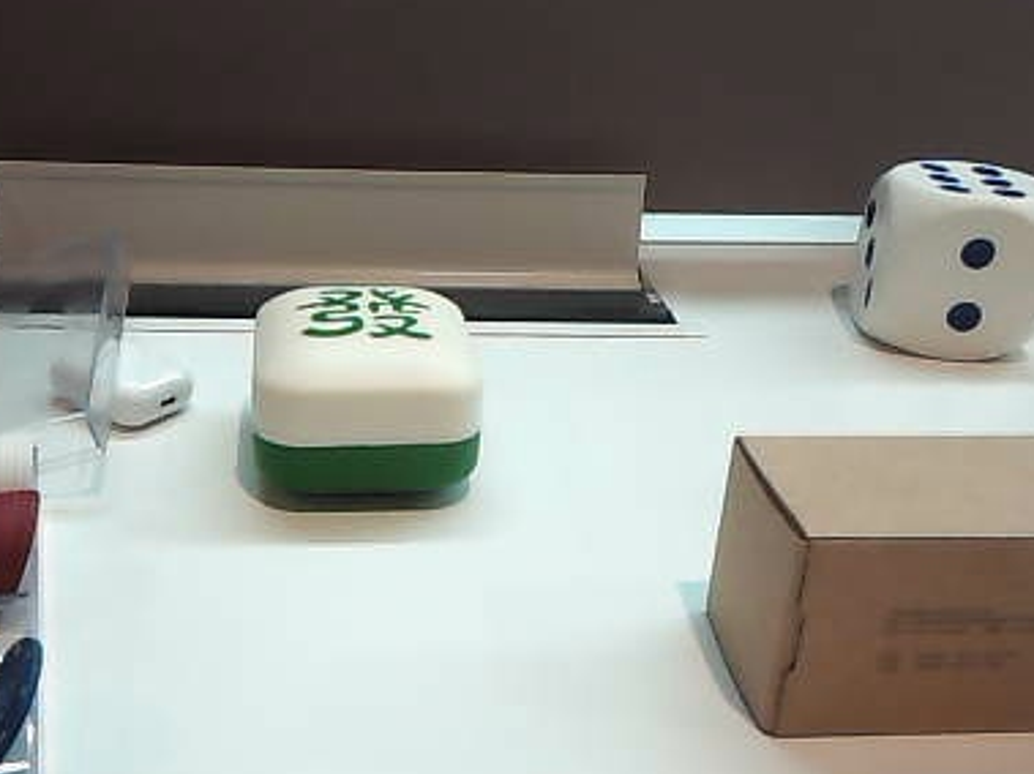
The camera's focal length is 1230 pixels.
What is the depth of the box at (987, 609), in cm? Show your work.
Real span ≈ 9.0 cm
Endpoints: (987, 438), (988, 732)
Span in the image = sqrt((988 - 987)^2 + (732 - 438)^2) = 294 px
Depth = focal length * real span / span in the image = 1230 * 9.0 / 294 = 37.7 cm
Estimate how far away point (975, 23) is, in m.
0.708
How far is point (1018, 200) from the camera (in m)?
0.593
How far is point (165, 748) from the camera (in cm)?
35.0
